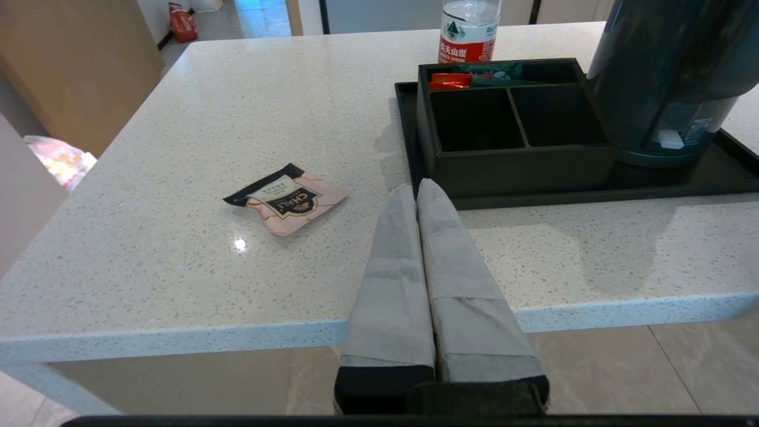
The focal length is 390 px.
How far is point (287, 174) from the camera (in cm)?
41.8
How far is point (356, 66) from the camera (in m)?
0.61
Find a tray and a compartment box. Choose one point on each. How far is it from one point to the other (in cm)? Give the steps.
Tray: pixel (723, 174), depth ≈ 39.4 cm
Compartment box: pixel (514, 140), depth ≈ 35.7 cm
Gap in the image plane ≈ 23.2 cm
Depth gap = 39.4 - 35.7 = 3.7 cm
Straight-line distance = sqrt(gap in the image plane^2 + depth gap^2) = sqrt(23.2^2 + 3.7^2) = 23.5 cm
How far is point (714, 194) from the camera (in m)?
0.38
